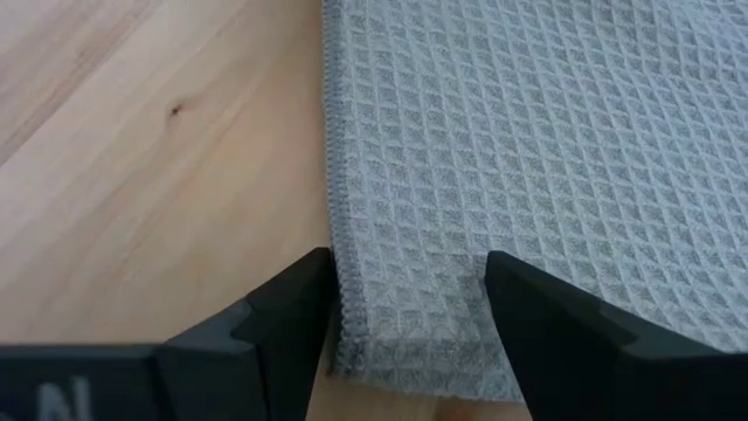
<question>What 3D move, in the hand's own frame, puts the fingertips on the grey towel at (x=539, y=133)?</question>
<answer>Right 4.2cm, up 3.6cm, forward 2.6cm</answer>
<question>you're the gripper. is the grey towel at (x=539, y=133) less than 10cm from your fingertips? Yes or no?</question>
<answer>Yes</answer>
